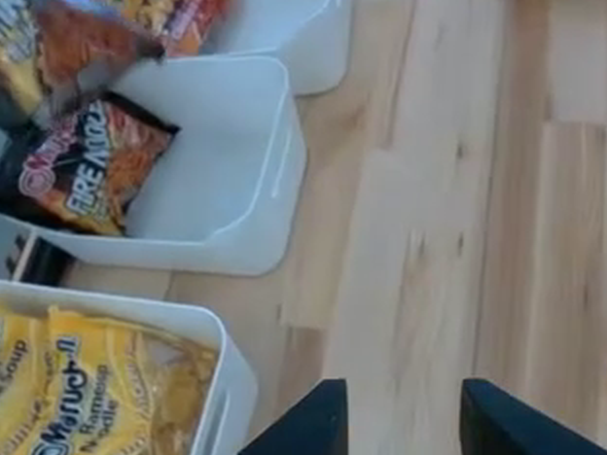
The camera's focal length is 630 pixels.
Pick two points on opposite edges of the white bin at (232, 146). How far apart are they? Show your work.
Physical size ~ 15.1 cm
Opposite edges: (165, 267), (180, 61)
Size in pixels = sqrt((180 - 165)**2 + (267 - 61)**2) = 207 px
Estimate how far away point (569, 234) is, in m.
0.425
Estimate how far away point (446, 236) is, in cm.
44.4
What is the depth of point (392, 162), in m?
0.478
